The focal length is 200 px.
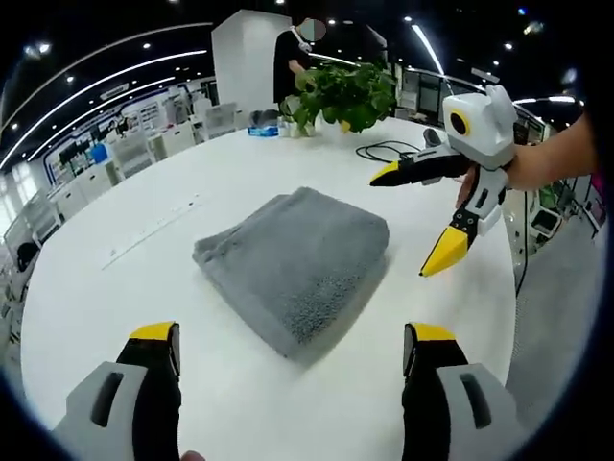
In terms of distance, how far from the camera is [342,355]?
0.160m

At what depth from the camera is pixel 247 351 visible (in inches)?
6.52

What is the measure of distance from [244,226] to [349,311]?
6.28 inches

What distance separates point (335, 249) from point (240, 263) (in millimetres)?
100

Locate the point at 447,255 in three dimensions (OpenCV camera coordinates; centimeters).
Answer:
(11.8, 1.7, 13.2)

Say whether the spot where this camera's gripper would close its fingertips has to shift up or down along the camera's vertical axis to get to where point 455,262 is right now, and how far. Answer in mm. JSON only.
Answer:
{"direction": "up", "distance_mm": 27}

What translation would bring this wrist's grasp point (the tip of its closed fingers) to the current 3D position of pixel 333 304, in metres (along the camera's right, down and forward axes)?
(0.031, 0.011, 0.044)

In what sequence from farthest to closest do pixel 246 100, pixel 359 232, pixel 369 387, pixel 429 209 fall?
1. pixel 246 100
2. pixel 429 209
3. pixel 359 232
4. pixel 369 387

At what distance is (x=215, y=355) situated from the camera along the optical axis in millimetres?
160

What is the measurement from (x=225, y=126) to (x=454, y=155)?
109.41 inches

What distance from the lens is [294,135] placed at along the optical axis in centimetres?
72.2

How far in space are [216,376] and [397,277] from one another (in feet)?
0.745

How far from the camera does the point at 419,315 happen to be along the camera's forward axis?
181 millimetres

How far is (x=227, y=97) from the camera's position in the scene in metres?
2.826

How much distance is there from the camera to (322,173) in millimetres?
453

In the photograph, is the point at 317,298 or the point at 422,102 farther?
the point at 422,102

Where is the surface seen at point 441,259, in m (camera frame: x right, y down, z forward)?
(0.113, 0.020, 0.134)

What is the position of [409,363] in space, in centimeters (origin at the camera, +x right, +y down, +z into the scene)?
(5.2, 6.1, 7.2)

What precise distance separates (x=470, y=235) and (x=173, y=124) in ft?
10.120

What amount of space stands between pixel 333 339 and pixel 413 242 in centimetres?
18.6

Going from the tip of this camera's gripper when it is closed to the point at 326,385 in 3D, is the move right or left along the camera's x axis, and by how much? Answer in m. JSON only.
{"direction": "right", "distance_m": 0.025}

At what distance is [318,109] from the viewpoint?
0.548 m

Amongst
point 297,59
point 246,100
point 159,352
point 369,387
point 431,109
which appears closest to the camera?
point 159,352

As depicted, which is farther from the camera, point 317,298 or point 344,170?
point 344,170

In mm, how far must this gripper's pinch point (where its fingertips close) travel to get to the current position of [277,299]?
47

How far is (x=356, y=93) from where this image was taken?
0.488 meters
